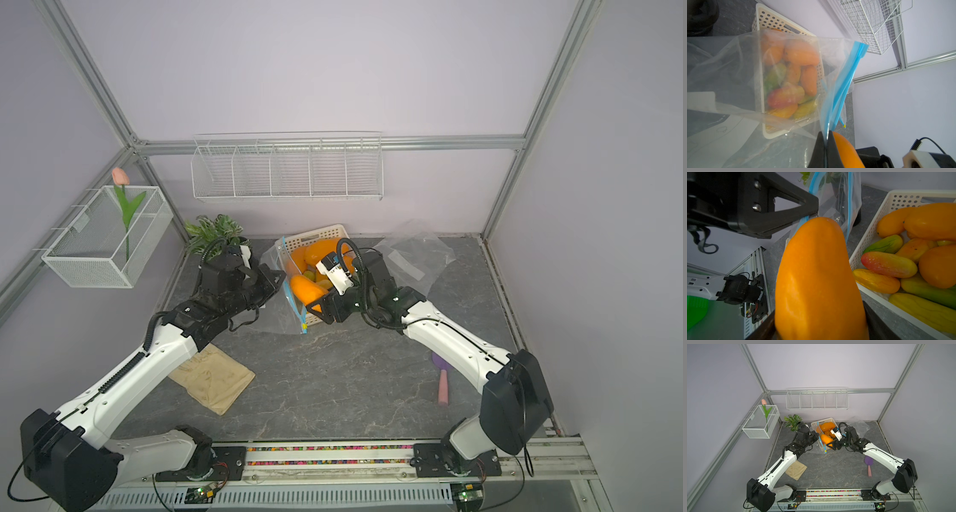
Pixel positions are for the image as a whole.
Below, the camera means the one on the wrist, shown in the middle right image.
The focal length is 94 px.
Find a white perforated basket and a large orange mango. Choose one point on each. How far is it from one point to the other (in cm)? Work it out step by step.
White perforated basket: pixel (876, 223), depth ≈ 31.5 cm
Large orange mango: pixel (818, 273), depth ≈ 6.0 cm
Difference across the image ≈ 21.3 cm
Depth difference = 31.5 - 6.0 = 25.5 cm
Straight-line distance = √(difference across the image² + depth difference²) = √(21.3² + 25.5²) = 33.2 cm
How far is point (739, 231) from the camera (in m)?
0.084
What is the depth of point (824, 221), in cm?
7.3
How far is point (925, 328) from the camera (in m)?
0.155
